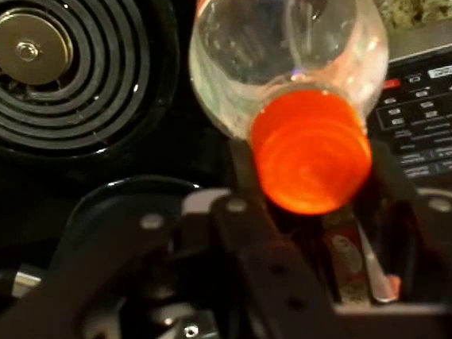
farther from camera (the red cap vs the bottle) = The bottle.
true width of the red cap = 29 millimetres.
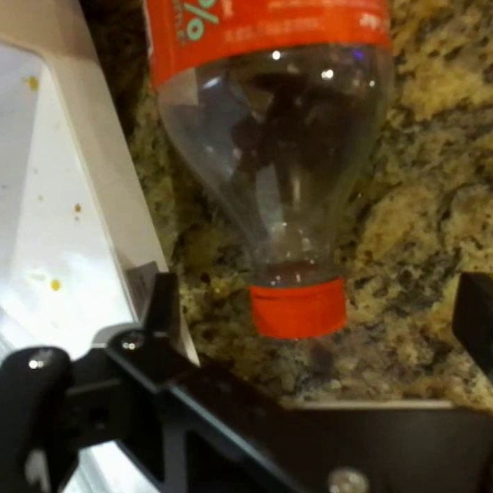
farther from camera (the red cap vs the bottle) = The red cap.
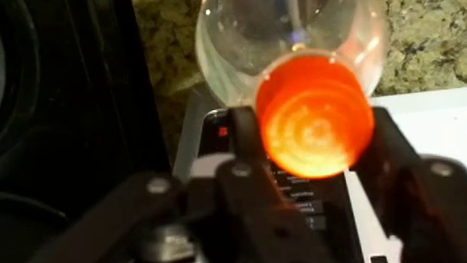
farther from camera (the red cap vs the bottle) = The bottle.
